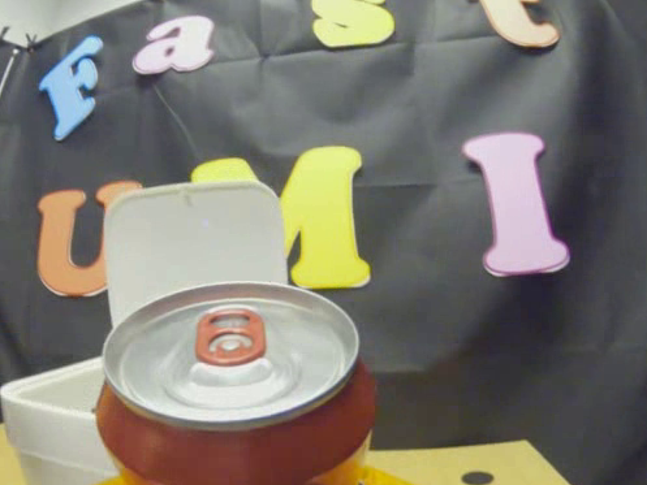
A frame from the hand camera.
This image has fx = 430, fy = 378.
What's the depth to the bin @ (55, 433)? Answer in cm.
18.5

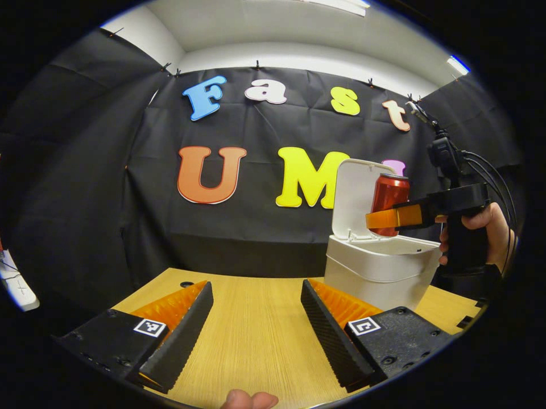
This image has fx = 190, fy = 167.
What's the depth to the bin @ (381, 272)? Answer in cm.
19.4

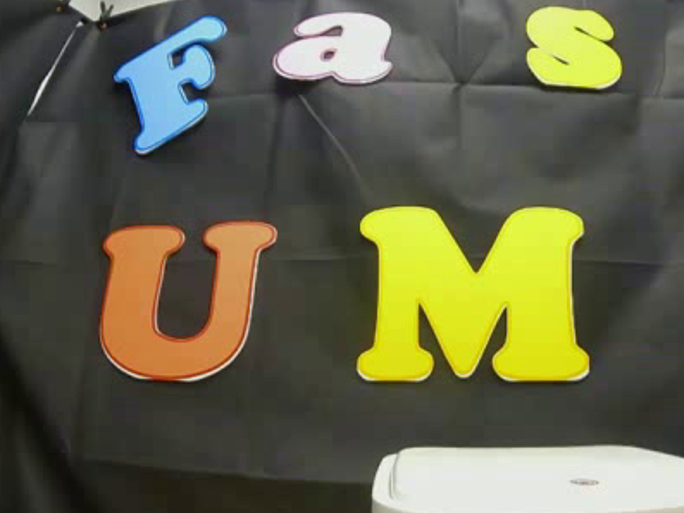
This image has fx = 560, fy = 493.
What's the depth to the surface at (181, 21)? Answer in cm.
110.7

